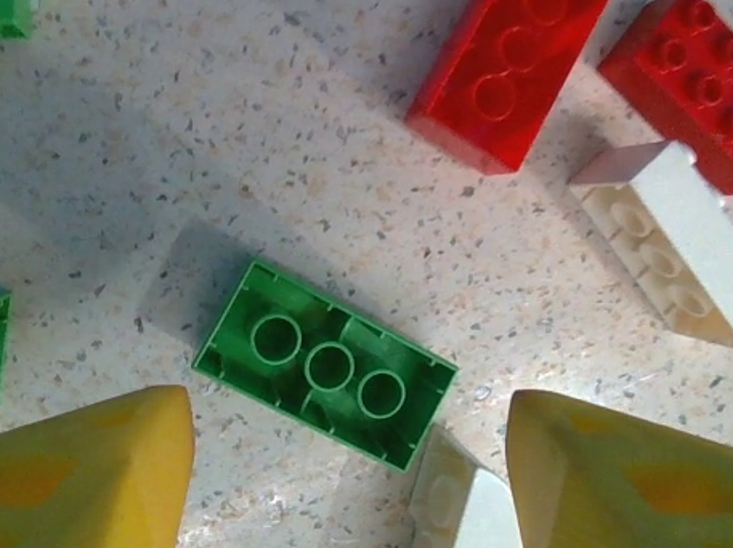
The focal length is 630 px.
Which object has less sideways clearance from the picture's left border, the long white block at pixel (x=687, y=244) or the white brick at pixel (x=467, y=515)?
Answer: the white brick
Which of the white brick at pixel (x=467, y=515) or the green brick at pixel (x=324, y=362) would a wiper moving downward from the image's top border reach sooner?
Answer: the green brick
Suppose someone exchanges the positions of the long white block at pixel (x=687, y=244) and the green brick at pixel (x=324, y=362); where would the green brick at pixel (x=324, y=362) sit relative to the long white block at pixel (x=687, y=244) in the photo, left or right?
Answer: right
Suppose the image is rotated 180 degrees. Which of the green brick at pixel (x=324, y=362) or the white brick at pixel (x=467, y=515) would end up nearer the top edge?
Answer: the white brick
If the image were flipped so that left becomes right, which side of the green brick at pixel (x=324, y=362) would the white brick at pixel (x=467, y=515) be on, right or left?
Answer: left
